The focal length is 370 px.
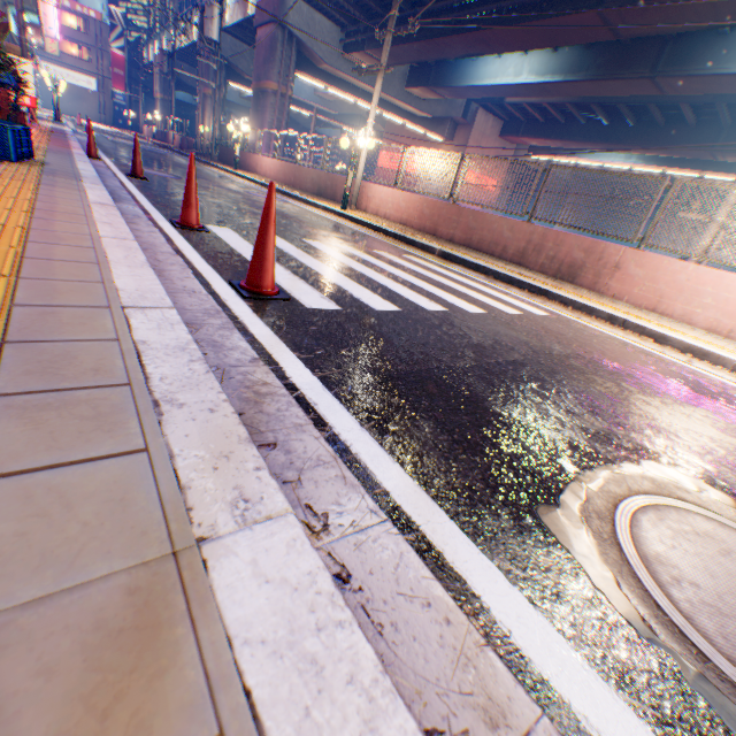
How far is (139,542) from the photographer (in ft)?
2.50

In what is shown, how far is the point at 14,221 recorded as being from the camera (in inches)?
96.8

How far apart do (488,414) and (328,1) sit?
2823 centimetres

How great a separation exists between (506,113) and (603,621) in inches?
1540

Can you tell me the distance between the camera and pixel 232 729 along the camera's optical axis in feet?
1.79

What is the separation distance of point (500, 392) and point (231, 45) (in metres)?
41.1

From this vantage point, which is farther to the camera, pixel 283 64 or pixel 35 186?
pixel 283 64

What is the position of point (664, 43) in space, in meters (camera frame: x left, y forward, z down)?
(-12.15, 15.10, -13.33)

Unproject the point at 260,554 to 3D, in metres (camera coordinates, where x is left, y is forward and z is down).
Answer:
(0.23, 0.80, 0.41)

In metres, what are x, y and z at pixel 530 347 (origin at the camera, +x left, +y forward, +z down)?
(-1.60, 3.63, -0.20)

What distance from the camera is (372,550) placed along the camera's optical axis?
1.11 meters

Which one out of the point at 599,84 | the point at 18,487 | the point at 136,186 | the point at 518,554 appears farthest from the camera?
the point at 599,84

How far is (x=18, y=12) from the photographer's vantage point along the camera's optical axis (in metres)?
12.0

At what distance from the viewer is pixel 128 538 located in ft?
2.50

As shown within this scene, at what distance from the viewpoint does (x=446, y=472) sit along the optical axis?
1.56m

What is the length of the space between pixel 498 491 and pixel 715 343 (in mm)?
6412

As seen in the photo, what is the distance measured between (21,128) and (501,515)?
679 cm

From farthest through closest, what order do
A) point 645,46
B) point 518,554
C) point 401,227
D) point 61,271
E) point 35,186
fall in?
point 645,46 > point 401,227 > point 35,186 > point 61,271 > point 518,554

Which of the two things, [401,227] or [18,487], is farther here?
[401,227]

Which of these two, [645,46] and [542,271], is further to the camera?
[645,46]

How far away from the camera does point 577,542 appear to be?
138cm

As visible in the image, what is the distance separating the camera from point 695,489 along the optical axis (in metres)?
1.95

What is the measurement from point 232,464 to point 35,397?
0.61 m
